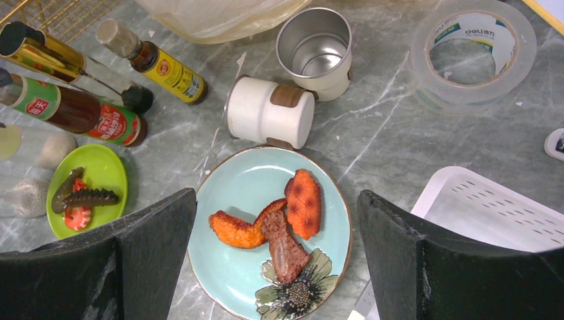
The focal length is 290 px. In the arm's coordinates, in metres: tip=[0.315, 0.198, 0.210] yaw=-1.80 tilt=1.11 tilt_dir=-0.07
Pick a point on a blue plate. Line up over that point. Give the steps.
Blue plate: pixel (243, 185)
Spot straight below the gripper: (332, 210)
Error right in the image ≈ -0.109 m
Error up in the image ≈ 0.033 m
Image right, in the arm's axes = (cos(yaw), sin(yaw)) = (cos(-1.80), sin(-1.80)) = (-0.227, -0.974)
Image up, in the arm's axes = (-sin(yaw), cos(yaw)) = (0.974, -0.227)
Move = error right × image right + error up × image up = -0.109 × (-0.227, -0.974) + 0.033 × (0.974, -0.227) = (0.057, 0.099) m
Target = tip + move = (0.315, 0.198) + (0.057, 0.099) = (0.372, 0.297) m
Distance to move = √(0.057² + 0.099²) = 0.114 m
Lined up already (within 0.02 m)? 0.114 ≥ 0.02, so no
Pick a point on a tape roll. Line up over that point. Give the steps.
Tape roll: pixel (486, 21)
Spot straight below the gripper: (332, 210)
Error right in the image ≈ 0.166 m
Error up in the image ≈ 0.186 m
Image right, in the arm's axes = (cos(yaw), sin(yaw)) = (cos(-1.80), sin(-1.80)) = (-0.227, -0.974)
Image up, in the arm's axes = (-sin(yaw), cos(yaw)) = (0.974, -0.227)
Move = error right × image right + error up × image up = 0.166 × (-0.227, -0.974) + 0.186 × (0.974, -0.227) = (0.143, -0.204) m
Target = tip + move = (0.315, 0.198) + (0.143, -0.204) = (0.458, -0.006) m
Distance to move = √(0.143² + (-0.204)²) = 0.249 m
Lined up already (within 0.02 m)? 0.249 ≥ 0.02, so no
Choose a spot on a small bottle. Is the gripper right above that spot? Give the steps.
Small bottle: pixel (153, 63)
Spot straight below the gripper: (332, 210)
Error right in the image ≈ -0.178 m
Error up in the image ≈ 0.159 m
Image right, in the arm's axes = (cos(yaw), sin(yaw)) = (cos(-1.80), sin(-1.80)) = (-0.227, -0.974)
Image up, in the arm's axes = (-sin(yaw), cos(yaw)) = (0.974, -0.227)
Move = error right × image right + error up × image up = -0.178 × (-0.227, -0.974) + 0.159 × (0.974, -0.227) = (0.195, 0.137) m
Target = tip + move = (0.315, 0.198) + (0.195, 0.137) = (0.510, 0.335) m
Distance to move = √(0.195² + 0.137²) = 0.238 m
Lined up (within 0.02 m)? 0.238 ≥ 0.02, so no
